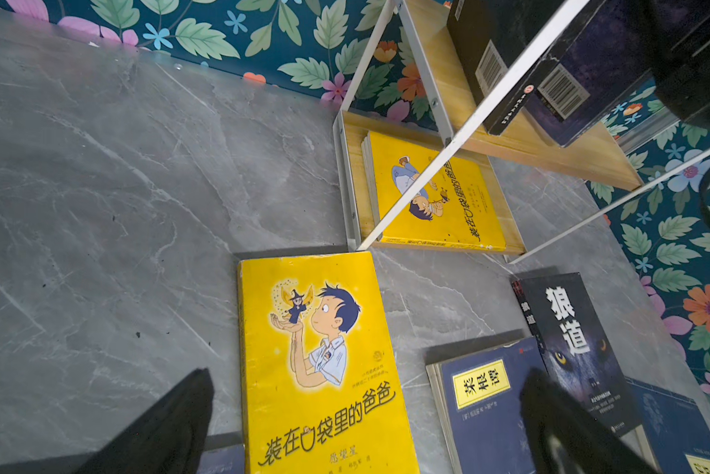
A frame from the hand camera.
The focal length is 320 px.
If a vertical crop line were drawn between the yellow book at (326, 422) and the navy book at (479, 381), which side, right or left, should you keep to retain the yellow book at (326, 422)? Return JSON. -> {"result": "left"}
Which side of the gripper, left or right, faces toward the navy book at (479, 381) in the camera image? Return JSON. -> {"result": "right"}
